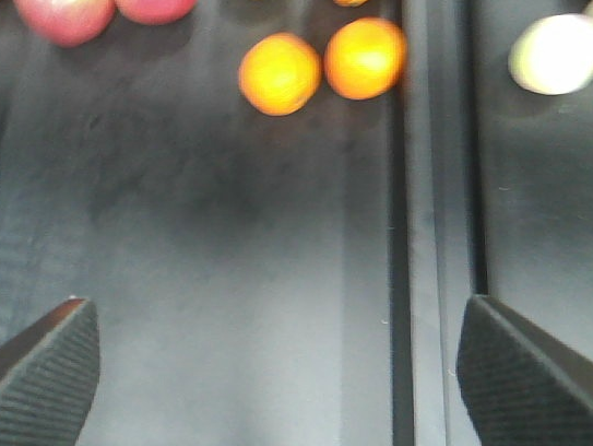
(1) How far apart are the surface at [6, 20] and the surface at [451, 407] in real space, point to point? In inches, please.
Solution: Approximately 23 inches.
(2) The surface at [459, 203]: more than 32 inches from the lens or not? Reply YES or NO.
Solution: NO.
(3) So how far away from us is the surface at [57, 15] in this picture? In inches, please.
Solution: Approximately 21 inches.
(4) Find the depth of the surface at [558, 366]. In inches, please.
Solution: Approximately 4 inches.
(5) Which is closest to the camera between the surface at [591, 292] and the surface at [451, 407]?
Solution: The surface at [451, 407].
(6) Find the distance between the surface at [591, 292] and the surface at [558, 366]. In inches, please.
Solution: Approximately 20 inches.
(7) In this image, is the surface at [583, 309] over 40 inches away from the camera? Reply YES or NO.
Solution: NO.
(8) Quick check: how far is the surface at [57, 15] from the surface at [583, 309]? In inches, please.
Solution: Approximately 23 inches.
